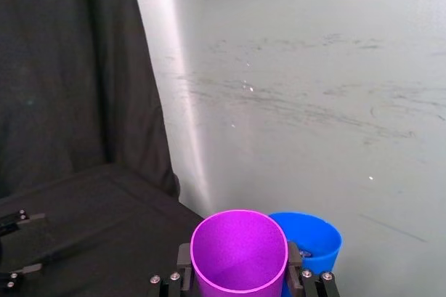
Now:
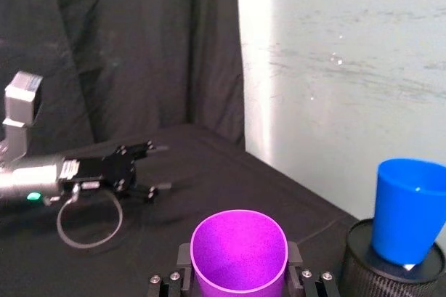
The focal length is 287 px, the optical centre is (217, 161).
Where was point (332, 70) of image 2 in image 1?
[246, 97]
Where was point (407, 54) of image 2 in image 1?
[307, 80]
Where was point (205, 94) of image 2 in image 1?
[124, 130]
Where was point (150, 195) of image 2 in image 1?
[11, 284]
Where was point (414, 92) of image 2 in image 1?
[319, 117]
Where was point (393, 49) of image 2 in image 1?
[294, 76]
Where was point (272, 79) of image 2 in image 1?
[194, 108]
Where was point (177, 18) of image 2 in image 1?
[78, 55]
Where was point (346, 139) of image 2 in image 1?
[269, 164]
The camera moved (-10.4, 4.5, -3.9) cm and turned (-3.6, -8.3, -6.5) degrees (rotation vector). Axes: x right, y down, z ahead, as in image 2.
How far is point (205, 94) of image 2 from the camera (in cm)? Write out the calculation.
Same point in image 1: (124, 130)
Lens distortion: small
Without the rotation = (124, 130) rotated by (3.6, 8.3, 6.5) degrees = (172, 105)
Disparity in x = 172 - 205 = -33 px
Pixels from centre = 172 - 217 = -45 px
Depth = (focal length · move right - pixels from centre · move ahead) / disparity = (287 · (-10.4) - (-45) · (-3.9)) / (-33) = (-2984.8 - 175.5) / (-33) = -3160.3 / (-33) = 95.8 cm
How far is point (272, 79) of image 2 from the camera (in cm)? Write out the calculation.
Same point in image 1: (194, 108)
Lens distortion: small
Without the rotation = (194, 108) rotated by (3.6, 8.3, 6.5) degrees = (243, 89)
Disparity in x = 243 - 272 = -29 px
Pixels from centre = 243 - 217 = 26 px
Depth = (focal length · move right - pixels from centre · move ahead) / disparity = (287 · (-10.4) - 26 · (-3.9)) / (-29) = (-2984.8 - (-101.4)) / (-29) = -2883.4 / (-29) = 99.4 cm
